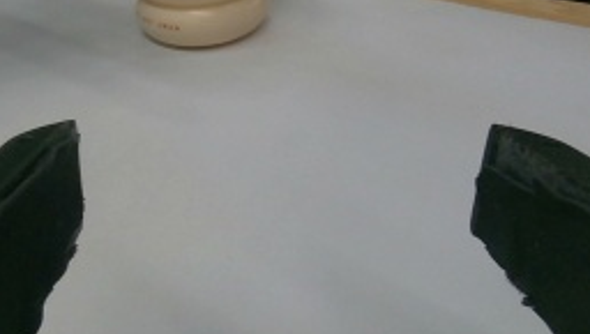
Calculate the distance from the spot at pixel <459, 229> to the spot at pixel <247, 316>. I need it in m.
0.100 meters
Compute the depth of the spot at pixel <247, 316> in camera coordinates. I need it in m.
0.195 meters
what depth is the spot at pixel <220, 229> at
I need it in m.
0.227 meters
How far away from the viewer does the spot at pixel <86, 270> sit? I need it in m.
0.207 meters
